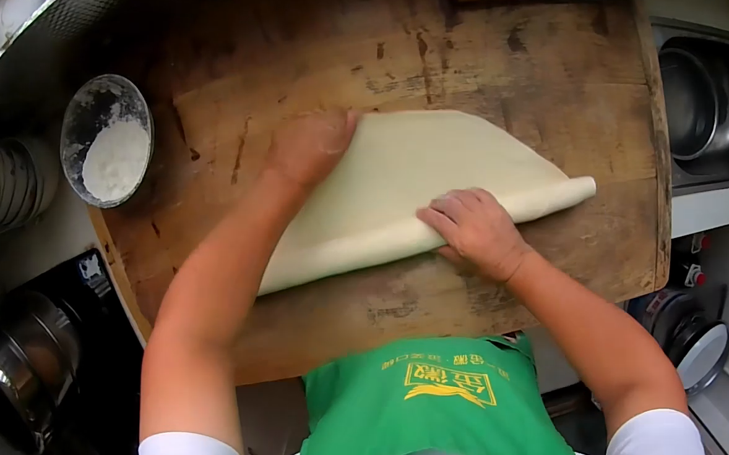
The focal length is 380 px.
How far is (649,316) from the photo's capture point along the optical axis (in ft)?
3.723

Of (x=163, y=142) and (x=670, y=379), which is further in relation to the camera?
(x=163, y=142)

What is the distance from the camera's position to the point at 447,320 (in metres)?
0.579

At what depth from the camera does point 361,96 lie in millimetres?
491

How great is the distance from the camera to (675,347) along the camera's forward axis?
2.975ft

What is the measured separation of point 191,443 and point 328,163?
33.0cm

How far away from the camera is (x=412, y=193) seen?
509mm

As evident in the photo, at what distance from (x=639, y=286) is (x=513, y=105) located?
1.279 feet

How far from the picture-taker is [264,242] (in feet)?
1.258

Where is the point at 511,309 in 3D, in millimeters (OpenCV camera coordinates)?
(233, 127, 566)

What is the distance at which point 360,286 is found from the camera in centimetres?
55.7

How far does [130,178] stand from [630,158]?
29.56 inches

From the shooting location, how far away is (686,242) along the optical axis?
1089mm

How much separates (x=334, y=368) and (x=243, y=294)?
0.243m

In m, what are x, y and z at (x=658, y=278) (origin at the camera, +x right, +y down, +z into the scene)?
(0.531, 0.074, 0.538)

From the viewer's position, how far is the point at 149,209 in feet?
1.787

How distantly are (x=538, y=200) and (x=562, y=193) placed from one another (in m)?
0.036

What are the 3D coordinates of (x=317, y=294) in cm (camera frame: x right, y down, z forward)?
(-7.0, 9.9, 55.8)

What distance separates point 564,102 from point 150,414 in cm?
61.1
